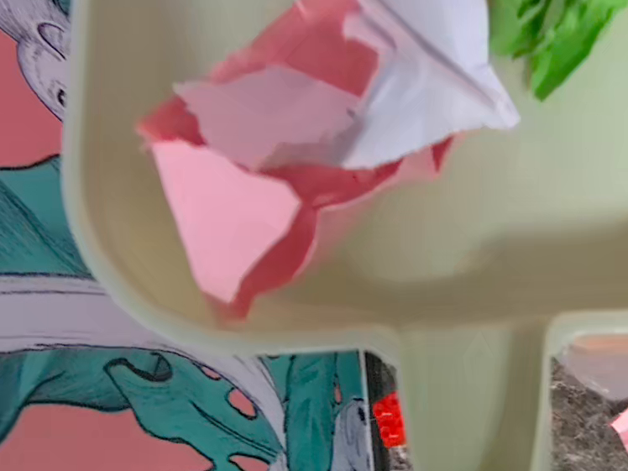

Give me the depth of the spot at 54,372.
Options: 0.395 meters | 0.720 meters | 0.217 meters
0.395 meters
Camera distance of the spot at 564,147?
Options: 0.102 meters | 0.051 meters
0.102 meters
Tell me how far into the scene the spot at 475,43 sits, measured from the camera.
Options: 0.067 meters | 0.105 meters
0.105 meters
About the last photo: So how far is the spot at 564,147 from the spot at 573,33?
0.020 meters
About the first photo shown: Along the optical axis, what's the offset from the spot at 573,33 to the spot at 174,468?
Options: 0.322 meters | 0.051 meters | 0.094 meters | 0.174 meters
0.322 meters
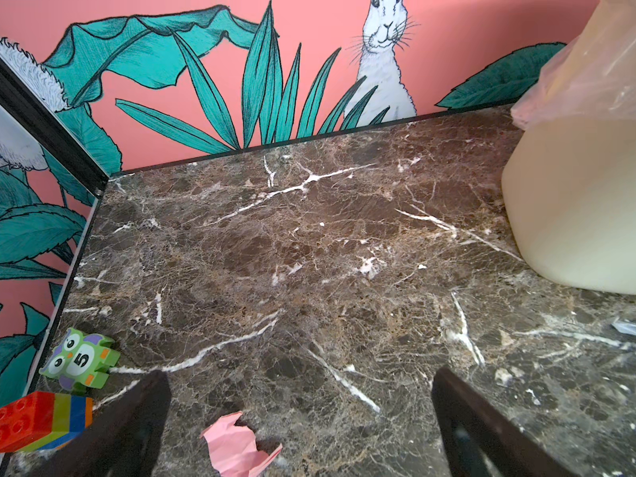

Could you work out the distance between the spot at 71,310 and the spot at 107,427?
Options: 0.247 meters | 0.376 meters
0.376 meters
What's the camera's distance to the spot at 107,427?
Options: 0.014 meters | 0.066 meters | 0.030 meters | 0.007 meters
0.066 meters
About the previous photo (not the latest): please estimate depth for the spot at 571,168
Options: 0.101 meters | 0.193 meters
0.101 meters
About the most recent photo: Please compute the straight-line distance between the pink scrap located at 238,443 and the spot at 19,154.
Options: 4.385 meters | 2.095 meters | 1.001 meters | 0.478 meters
0.478 meters
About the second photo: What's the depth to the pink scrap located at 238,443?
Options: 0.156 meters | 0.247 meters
0.247 meters
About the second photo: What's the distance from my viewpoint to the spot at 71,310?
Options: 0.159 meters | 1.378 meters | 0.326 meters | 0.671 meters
0.326 meters
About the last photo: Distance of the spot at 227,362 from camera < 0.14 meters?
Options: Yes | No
No
